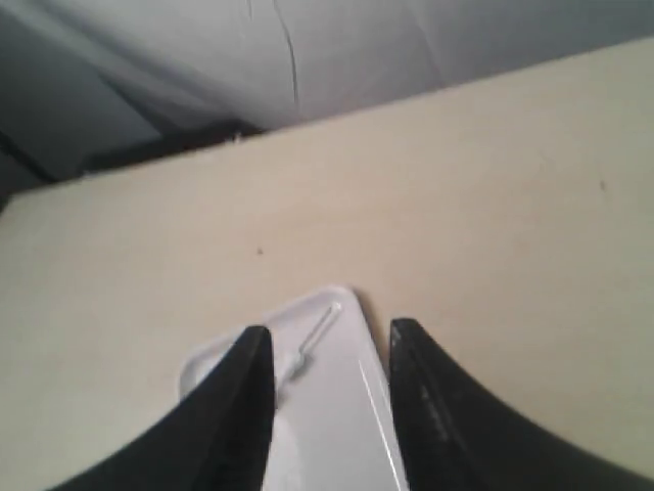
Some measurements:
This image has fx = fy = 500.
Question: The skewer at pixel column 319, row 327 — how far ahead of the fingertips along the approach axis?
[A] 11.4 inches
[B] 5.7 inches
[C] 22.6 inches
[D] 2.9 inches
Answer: [A]

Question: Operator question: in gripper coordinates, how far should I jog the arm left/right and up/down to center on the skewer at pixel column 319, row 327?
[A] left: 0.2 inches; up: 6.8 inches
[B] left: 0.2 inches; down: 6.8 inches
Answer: [B]

